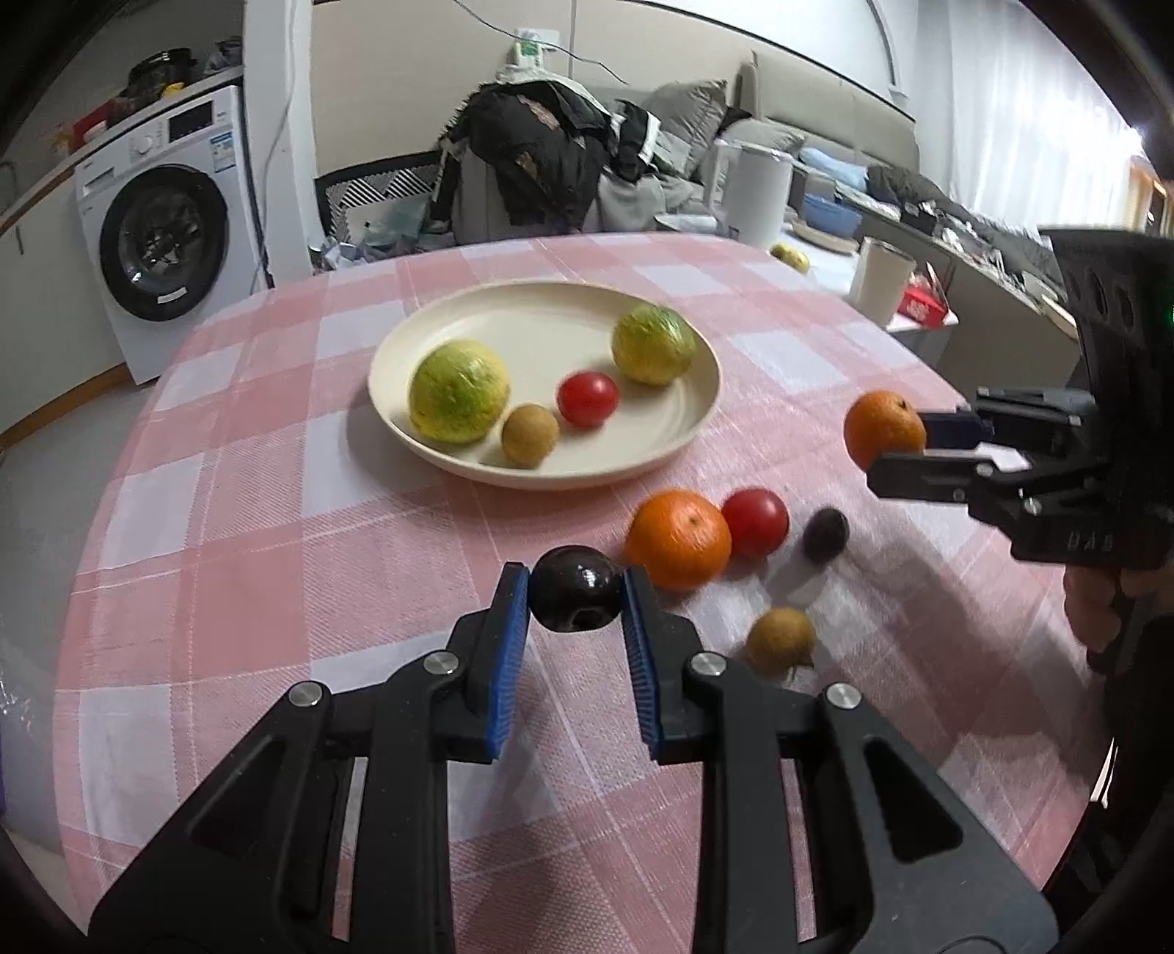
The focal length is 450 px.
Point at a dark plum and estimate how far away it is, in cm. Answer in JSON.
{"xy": [577, 599], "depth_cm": 11.2}
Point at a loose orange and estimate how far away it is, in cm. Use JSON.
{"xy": [680, 541], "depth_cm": 15.4}
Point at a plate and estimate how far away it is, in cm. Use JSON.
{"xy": [532, 337], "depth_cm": 29.2}
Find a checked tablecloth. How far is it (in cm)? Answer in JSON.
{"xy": [243, 558], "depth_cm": 16.3}
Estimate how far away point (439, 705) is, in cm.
7.1
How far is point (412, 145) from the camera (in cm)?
136.0
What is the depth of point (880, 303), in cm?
57.7
